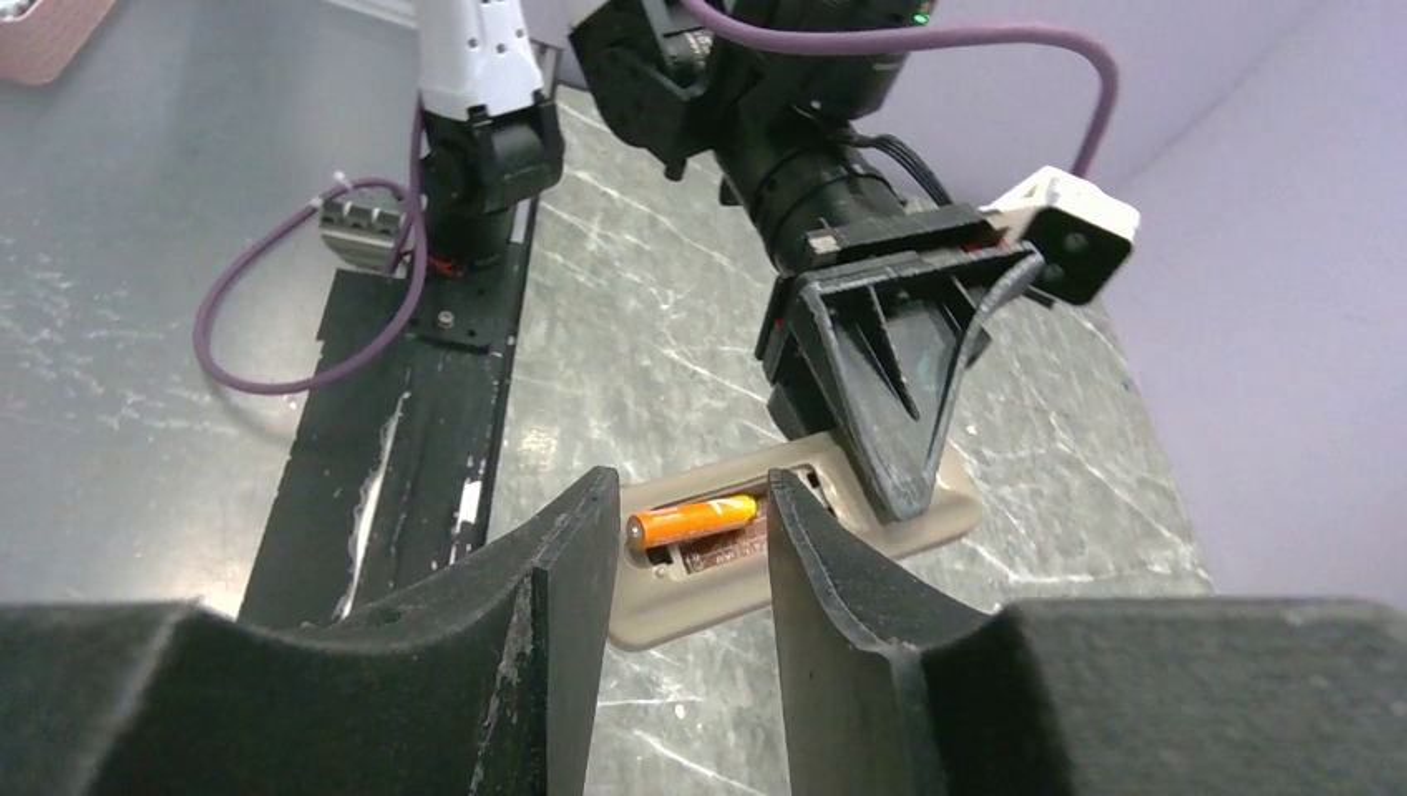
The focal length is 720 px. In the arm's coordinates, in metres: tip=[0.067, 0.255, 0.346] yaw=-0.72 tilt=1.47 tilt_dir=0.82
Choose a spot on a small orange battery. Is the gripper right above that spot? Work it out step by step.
Small orange battery: pixel (691, 521)
Going straight down, the gripper lands at: (493, 733)
Gap right in the picture ≈ 0.020 m
Gap up in the picture ≈ 0.019 m
Picture right, in the arm's axes = (cos(yaw), sin(yaw)) = (cos(-0.72), sin(-0.72)) = (0.752, -0.659)
Picture up, in the arm's axes = (-sin(yaw), cos(yaw)) = (0.659, 0.752)
Move = gap right * picture right + gap up * picture up = 0.020 * (0.752, -0.659) + 0.019 * (0.659, 0.752) = (0.028, 0.001) m
New position = tip + move = (0.067, 0.255) + (0.028, 0.001) = (0.095, 0.256) m
Length of the move = sqrt(0.028^2 + 0.001^2) = 0.028 m
Lined up (within 0.02 m)? 0.028 >= 0.02, so no
